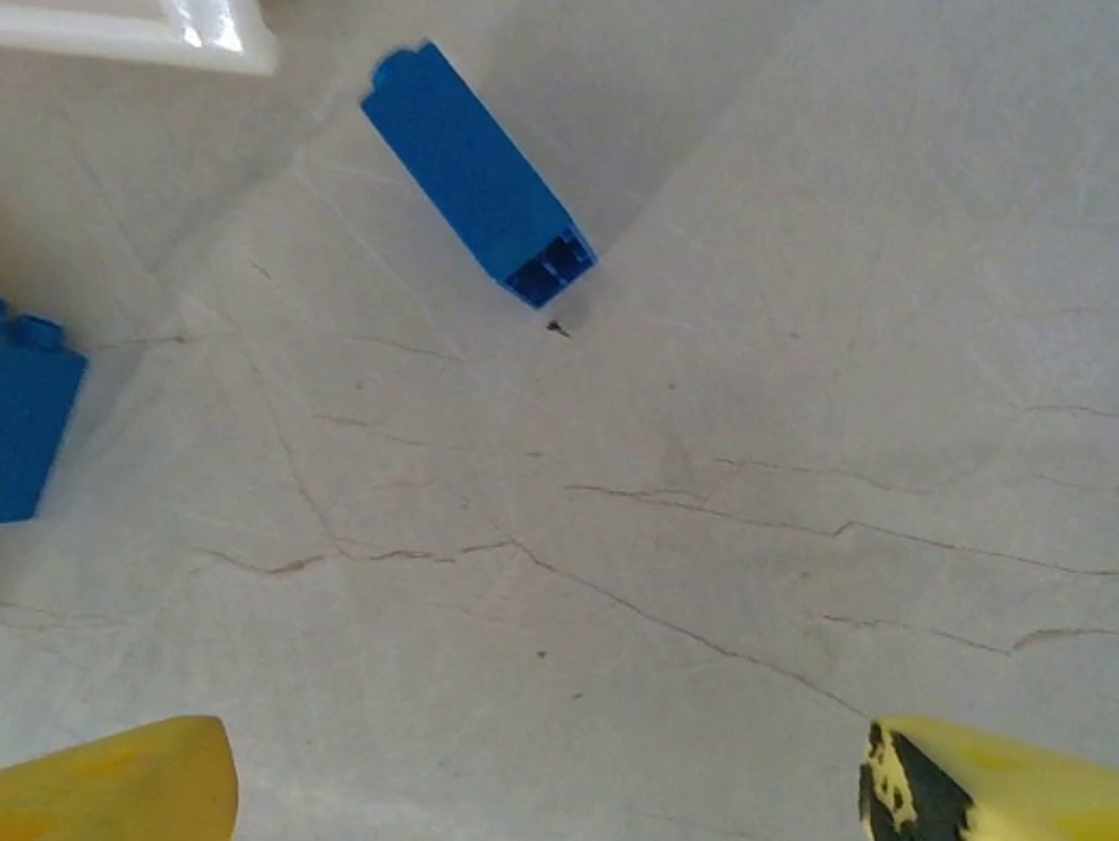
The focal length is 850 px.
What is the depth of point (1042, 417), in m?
0.143
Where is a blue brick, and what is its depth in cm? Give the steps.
Position in the image: (425, 112)
Edges: (383, 59), (563, 289)
Apparent span = √((563 - 383)² + (289 - 59)²) = 292 px
True span ≈ 4.9 cm
Depth = focal length × true span / apparent span = 850 × 4.9 / 292 = 14.3 cm
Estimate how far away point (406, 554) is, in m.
0.167
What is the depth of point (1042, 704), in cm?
14.3
